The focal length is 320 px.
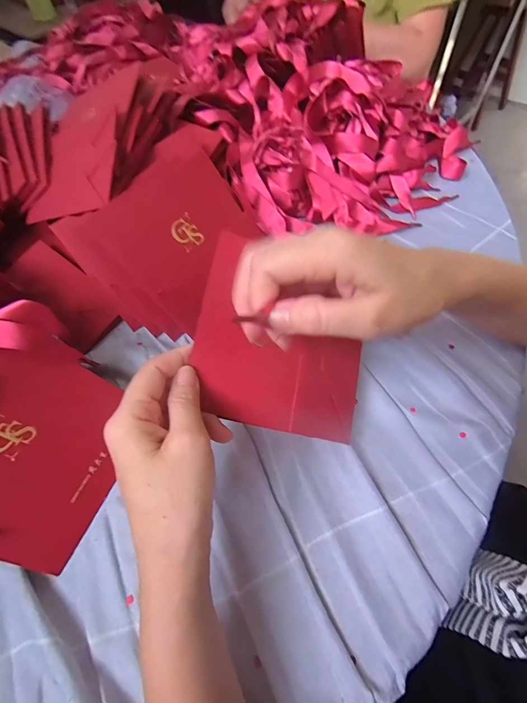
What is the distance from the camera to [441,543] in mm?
240

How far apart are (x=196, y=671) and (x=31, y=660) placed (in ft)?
0.501

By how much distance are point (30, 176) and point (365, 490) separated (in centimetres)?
47.6

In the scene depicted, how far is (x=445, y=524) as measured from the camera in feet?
0.805

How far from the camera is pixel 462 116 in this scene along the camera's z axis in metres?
1.814

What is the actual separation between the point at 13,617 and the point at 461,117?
255.1 centimetres

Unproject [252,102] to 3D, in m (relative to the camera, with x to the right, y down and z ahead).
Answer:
(-0.015, -0.337, 0.438)

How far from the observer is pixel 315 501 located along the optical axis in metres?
0.260

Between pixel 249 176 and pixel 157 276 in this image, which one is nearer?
pixel 157 276

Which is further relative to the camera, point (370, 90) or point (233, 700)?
point (370, 90)

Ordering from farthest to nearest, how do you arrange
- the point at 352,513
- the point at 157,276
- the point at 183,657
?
1. the point at 157,276
2. the point at 352,513
3. the point at 183,657

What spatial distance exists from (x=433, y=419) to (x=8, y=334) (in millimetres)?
340

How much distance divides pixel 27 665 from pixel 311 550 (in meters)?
0.206

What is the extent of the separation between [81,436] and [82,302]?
160 mm

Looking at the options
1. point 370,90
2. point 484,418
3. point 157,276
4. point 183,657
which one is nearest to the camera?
point 183,657

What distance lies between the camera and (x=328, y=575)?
0.236 m

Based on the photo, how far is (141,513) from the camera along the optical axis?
0.524 feet

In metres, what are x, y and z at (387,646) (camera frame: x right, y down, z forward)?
(0.081, 0.192, 0.211)

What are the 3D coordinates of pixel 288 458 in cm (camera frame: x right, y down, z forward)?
(2.2, 9.1, 27.5)

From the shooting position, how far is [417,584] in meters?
0.225

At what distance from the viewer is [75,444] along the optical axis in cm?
26.6

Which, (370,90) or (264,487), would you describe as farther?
(370,90)

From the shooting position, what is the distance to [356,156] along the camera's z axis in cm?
38.6
